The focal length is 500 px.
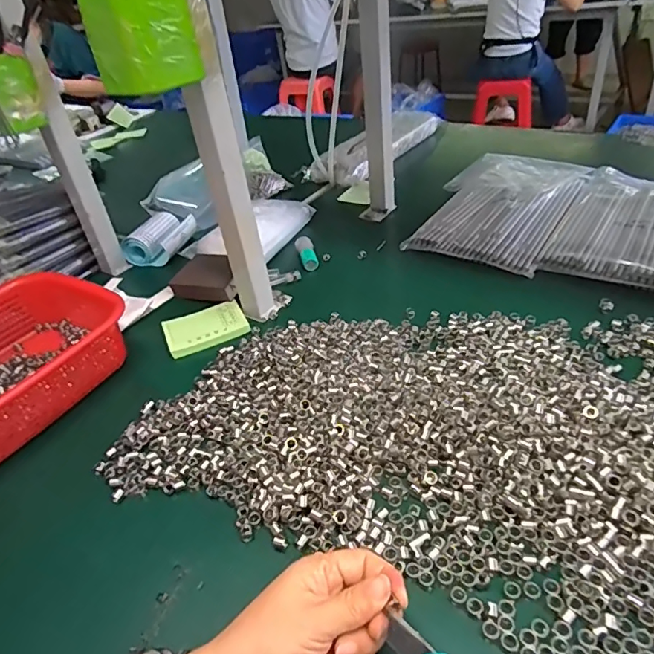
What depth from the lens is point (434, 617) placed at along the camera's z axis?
1.076ft

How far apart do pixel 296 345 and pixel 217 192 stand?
185mm

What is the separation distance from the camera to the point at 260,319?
63.0 centimetres

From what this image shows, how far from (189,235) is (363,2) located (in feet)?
1.410

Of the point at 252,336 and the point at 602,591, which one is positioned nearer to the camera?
the point at 602,591

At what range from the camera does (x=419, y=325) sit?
573mm

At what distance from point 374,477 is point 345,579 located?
0.120 meters

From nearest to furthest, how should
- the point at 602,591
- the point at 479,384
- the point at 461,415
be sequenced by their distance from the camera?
the point at 602,591 → the point at 461,415 → the point at 479,384

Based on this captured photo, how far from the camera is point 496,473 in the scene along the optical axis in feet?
1.285

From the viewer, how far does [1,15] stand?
565 mm

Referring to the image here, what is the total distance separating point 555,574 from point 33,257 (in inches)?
28.77

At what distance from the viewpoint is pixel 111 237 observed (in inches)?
30.57

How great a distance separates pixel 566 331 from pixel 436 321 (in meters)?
0.137

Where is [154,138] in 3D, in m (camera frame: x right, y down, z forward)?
(-0.569, -0.623, 1.661)

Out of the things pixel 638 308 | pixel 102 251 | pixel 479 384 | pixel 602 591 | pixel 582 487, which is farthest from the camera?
pixel 102 251

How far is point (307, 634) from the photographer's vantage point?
26.6 cm

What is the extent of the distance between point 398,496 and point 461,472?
5.5cm

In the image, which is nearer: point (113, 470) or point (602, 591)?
point (602, 591)

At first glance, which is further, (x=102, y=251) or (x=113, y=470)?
(x=102, y=251)

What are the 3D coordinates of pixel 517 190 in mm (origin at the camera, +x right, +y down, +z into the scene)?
(302, -216, 794)

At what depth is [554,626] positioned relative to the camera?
31.2 centimetres

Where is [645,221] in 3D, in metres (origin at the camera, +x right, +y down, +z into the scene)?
(0.435, -0.145, 0.686)

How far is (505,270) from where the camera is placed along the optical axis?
653mm
